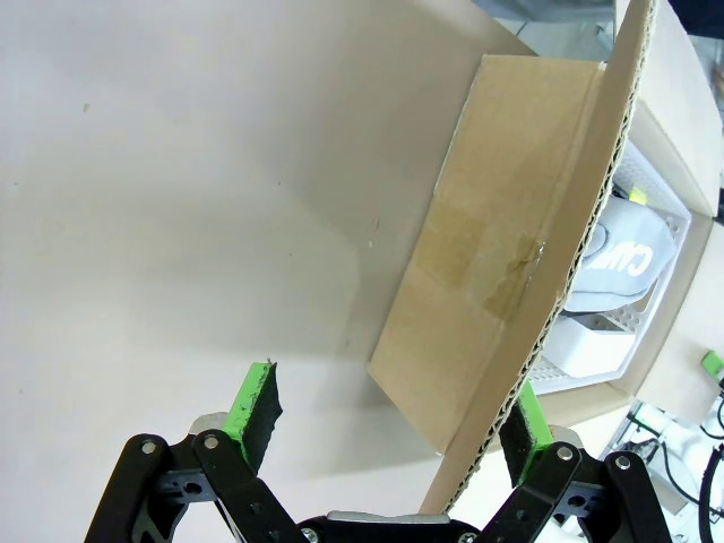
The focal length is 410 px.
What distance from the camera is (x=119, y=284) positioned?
208mm

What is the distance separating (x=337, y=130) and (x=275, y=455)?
25.7cm

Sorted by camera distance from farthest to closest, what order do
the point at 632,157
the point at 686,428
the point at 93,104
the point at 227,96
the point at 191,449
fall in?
the point at 686,428 > the point at 632,157 > the point at 227,96 > the point at 93,104 > the point at 191,449

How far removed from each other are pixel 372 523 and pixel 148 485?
0.176 feet

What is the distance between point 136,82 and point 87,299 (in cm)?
12.4

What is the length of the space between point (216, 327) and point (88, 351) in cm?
8.6

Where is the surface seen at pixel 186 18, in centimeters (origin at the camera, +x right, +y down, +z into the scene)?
(-9.1, -13.4, 16.9)

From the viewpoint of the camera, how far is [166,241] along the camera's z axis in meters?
0.214

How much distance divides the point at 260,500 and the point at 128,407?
21.6cm

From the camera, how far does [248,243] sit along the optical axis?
0.782 ft

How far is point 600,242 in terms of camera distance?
30.7cm

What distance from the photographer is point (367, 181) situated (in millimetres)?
259

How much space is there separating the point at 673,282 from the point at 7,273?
2.053ft

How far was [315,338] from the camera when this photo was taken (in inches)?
11.37

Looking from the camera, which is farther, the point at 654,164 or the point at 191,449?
the point at 654,164

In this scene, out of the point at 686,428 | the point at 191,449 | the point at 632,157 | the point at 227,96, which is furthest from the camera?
the point at 686,428

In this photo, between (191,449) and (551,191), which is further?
(551,191)

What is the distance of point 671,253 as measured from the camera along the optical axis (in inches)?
14.86

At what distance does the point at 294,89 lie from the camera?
0.701 feet

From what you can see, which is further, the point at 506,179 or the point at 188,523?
the point at 188,523

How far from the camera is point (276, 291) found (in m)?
0.260

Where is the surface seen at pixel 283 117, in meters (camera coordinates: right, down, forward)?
(-0.045, -0.091, 0.218)

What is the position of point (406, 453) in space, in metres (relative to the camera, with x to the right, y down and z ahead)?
(0.046, 0.183, 0.402)
